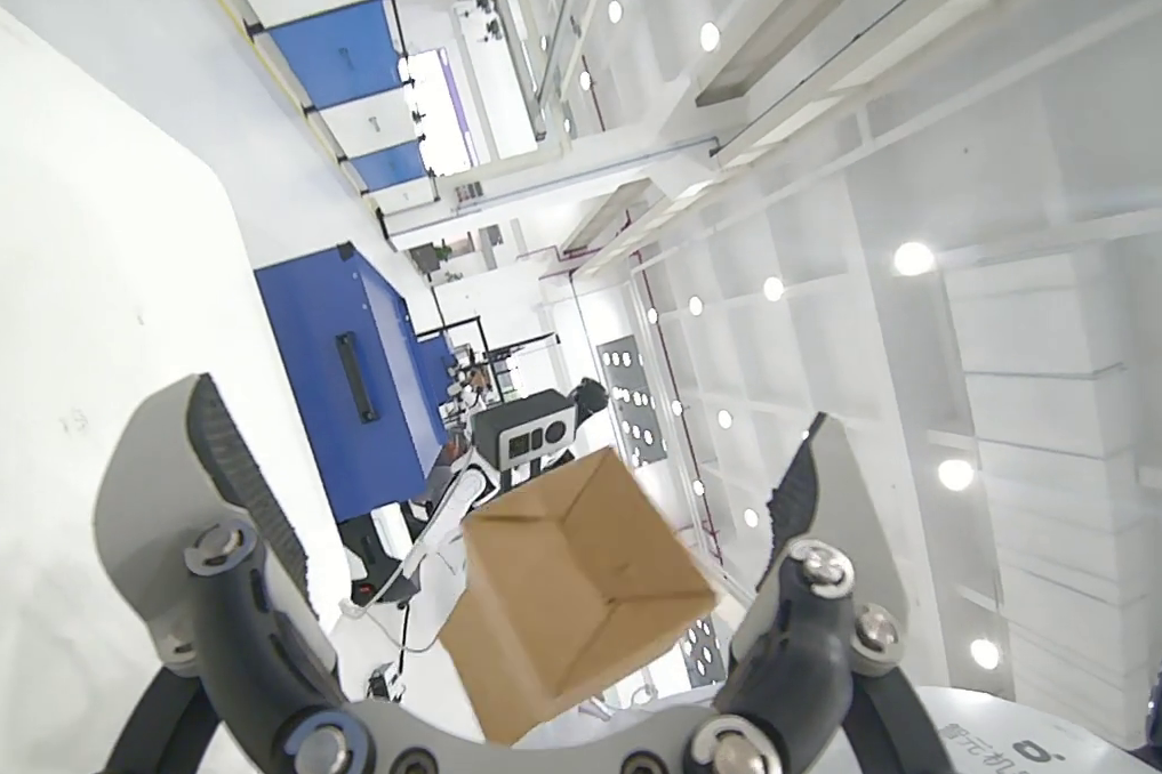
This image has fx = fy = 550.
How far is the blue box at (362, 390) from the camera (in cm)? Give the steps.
Actual span ≈ 39.3 cm
Opposite edges: (318, 253), (398, 500)
Span in pixels = sqrt((398 - 318)^2 + (500 - 253)^2) = 260 px
Distance = focal length * actual span / span in pixels = 550 * 39.3 / 260 = 83.1 cm
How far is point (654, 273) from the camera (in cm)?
725.0
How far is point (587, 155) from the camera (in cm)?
557.5
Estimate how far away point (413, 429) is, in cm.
89.3
